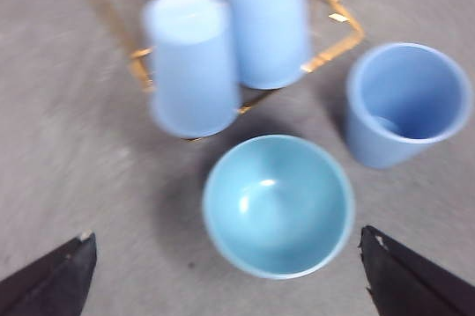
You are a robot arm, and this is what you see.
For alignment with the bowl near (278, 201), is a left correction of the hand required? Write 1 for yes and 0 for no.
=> 0
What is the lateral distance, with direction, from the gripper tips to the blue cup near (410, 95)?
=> right by 16 centimetres
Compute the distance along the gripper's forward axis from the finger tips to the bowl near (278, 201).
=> 23 centimetres
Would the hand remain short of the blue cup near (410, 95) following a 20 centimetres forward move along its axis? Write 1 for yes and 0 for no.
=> 1
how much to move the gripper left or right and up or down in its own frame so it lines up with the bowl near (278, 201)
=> right by 5 centimetres, then down by 11 centimetres
